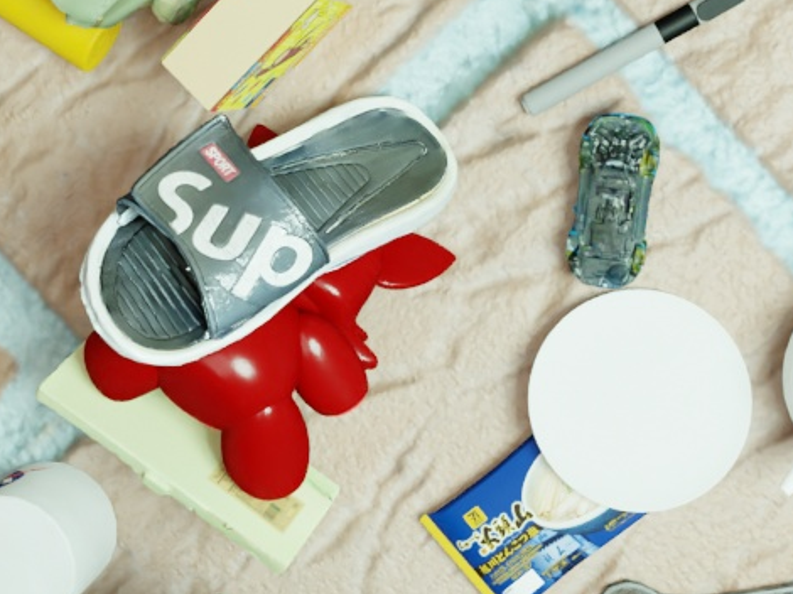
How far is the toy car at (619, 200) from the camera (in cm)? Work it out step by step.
Edges: (624, 113), (600, 288)
True size ≈ 10.6 cm
Size in pixels = √((624 − 600)² + (288 − 113)²) = 177 px
Focal length ≈ 1550 px
Depth = focal length × true size ÷ size in pixels = 1550 × 10.6 ÷ 177 = 92.8 cm
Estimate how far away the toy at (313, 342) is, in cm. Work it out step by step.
Edges: (394, 106), (181, 411)
True size ≈ 22.6 cm
Size in pixels = √((394 − 181)² + (411 − 106)²) = 372 px
Depth = focal length × true size ÷ size in pixels = 1550 × 22.6 ÷ 372 = 94.2 cm
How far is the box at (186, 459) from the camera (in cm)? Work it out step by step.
Edges: (58, 365), (313, 532)
True size ≈ 19.2 cm
Size in pixels = √((313 − 58)² + (532 − 365)²) = 305 px
Depth = focal length × true size ÷ size in pixels = 1550 × 19.2 ÷ 305 = 97.6 cm
